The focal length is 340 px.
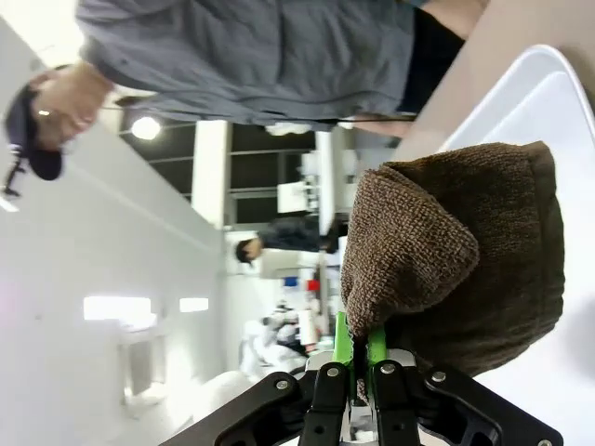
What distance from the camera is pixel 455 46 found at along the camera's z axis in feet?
1.54

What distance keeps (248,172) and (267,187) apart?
0.45 m

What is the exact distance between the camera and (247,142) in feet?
20.48

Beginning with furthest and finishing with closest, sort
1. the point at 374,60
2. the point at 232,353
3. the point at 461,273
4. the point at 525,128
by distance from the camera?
the point at 232,353 > the point at 374,60 > the point at 525,128 > the point at 461,273

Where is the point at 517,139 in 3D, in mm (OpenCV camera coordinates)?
(204, -85, 253)

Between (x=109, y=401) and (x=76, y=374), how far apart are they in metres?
0.48

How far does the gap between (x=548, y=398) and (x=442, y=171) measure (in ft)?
0.76

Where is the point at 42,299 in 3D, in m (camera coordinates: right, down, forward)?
(-1.546, 0.412, 1.667)

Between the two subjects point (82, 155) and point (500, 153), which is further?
point (82, 155)

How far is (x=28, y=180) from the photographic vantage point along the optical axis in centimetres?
158.0

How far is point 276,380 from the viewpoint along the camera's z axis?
95 millimetres

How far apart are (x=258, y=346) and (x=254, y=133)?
15.961 feet

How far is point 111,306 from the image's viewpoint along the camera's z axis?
2.48 m

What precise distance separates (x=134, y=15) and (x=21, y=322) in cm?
187.2

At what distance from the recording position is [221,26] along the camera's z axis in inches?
16.57

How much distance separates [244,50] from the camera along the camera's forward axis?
446mm

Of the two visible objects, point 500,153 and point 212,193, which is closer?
point 500,153

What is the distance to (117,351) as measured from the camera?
247.6 cm

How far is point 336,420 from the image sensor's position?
0.257 ft

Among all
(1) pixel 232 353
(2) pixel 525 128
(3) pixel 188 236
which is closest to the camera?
(2) pixel 525 128

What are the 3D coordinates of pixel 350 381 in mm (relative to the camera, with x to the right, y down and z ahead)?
(19, 48, 101)

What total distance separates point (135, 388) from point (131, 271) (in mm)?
1092
